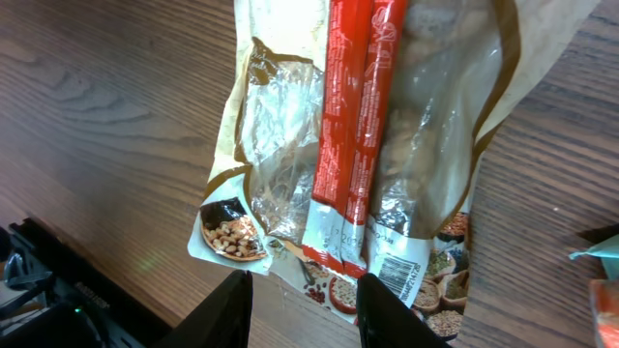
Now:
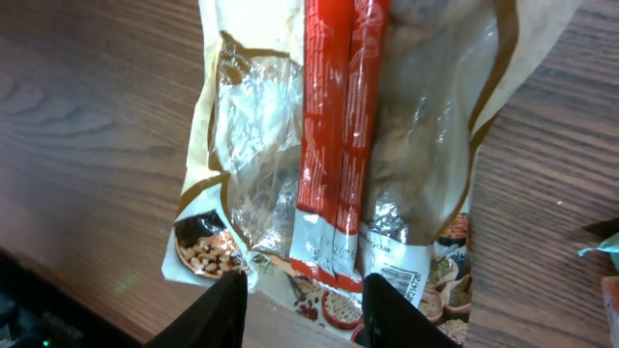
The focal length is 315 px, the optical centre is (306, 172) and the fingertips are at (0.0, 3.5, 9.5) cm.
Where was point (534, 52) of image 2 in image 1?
[536, 69]
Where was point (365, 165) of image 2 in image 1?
[374, 163]
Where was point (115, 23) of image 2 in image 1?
[158, 24]
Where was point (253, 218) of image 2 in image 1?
[272, 206]
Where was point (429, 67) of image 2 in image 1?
[437, 78]
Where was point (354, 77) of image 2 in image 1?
[368, 85]
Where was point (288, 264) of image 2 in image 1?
[300, 250]
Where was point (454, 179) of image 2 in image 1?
[455, 180]
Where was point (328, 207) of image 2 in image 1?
[340, 199]
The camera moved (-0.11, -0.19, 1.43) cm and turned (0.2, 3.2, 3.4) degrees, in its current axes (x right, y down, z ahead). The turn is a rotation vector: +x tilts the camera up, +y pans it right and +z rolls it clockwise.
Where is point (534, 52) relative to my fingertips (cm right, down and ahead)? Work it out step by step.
In image 1: (536, 69)
Lens distortion: small
Corrected for the turn = (536, 69) rotated by (-0.2, -3.2, -3.4) degrees = (504, 62)
Disparity in x = 504 - 534 = -30 px
Pixels from centre = 504 - 306 = 198 px
Depth = (focal length × move right - pixels from centre × move ahead) / disparity = (315 × (-0.11) - 198 × 1.43) / (-30) = (-34.65 - 283.14) / (-30) = -317.79 / (-30) = 10.6 cm
Right of the camera = (x - centre x) × depth / focal length = (534 - 306) × 10.6 / 315 = 7.7 cm
Down from the camera = (y - centre y) × depth / focal length = (52 - 172) × 10.6 / 315 = -4.0 cm
Offset = (right, down, depth) - fingertips = (7.7, -4.0, 10.6) - (0.0, 3.5, 9.5) = (7.7, -7.5, 1.1) cm
Between the fingers? no
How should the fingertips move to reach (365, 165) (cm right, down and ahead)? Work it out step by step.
In image 1: (374, 163)
Lens distortion: small
Corrected for the turn = (374, 163) rotated by (-0.2, -3.2, -3.4) degrees = (355, 161)
Disparity in x = 355 - 365 = -10 px
Pixels from centre = 355 - 306 = 49 px
Depth = (focal length × move right - pixels from centre × move ahead) / disparity = (315 × (-0.11) - 49 × 1.43) / (-10) = (-34.65 - 70.07) / (-10) = -104.72 / (-10) = 10.5 cm
Right of the camera = (x - centre x) × depth / focal length = (365 - 306) × 10.5 / 315 = 2.0 cm
Down from the camera = (y - centre y) × depth / focal length = (165 - 172) × 10.5 / 315 = -0.2 cm
Offset = (right, down, depth) - fingertips = (2.0, -0.2, 10.5) - (0.0, 3.5, 9.5) = (2.0, -3.7, 1.0) cm
Between the fingers? no
